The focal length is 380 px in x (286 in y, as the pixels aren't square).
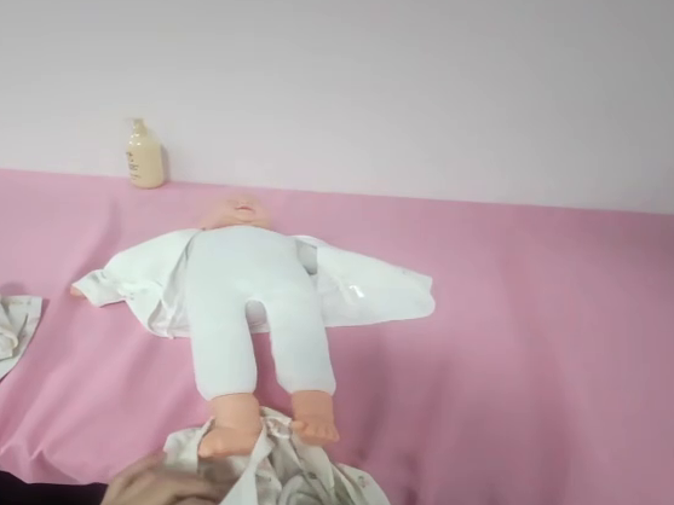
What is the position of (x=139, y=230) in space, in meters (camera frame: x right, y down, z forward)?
(-0.350, -0.060, 0.633)

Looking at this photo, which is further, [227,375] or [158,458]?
[227,375]

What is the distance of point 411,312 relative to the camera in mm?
539

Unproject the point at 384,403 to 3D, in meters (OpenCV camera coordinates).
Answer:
(0.049, 0.198, 0.376)

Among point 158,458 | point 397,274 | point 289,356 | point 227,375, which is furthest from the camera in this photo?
point 397,274

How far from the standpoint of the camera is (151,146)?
30.62 inches

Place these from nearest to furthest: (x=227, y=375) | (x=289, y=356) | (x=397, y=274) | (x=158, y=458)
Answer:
(x=158, y=458) < (x=227, y=375) < (x=289, y=356) < (x=397, y=274)

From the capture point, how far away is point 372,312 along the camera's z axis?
51.8 cm

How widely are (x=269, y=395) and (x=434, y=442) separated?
0.503 feet

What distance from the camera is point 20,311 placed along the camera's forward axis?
0.358m

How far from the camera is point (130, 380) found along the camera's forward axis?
1.070ft

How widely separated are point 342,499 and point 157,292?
1.118 ft

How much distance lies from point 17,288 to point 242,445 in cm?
42.1

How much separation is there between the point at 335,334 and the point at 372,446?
0.188 m

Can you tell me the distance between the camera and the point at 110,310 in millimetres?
420

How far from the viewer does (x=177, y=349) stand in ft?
1.259

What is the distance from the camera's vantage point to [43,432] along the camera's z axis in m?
0.248

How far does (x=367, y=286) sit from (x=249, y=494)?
36.7cm

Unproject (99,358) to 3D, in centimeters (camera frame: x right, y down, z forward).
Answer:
(-25.1, 14.8, 34.2)

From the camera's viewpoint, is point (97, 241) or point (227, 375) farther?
point (97, 241)

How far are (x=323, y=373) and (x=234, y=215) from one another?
1.045 feet

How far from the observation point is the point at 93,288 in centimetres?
42.2

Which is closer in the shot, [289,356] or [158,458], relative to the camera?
[158,458]
